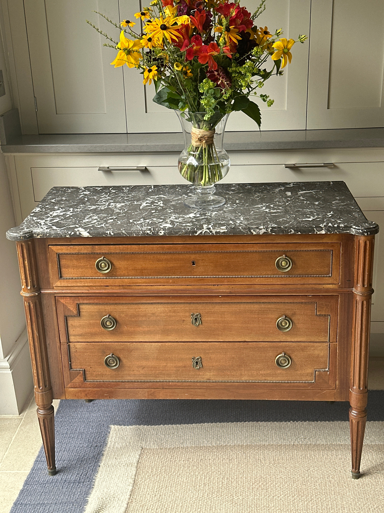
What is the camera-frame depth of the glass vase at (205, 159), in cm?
176.4
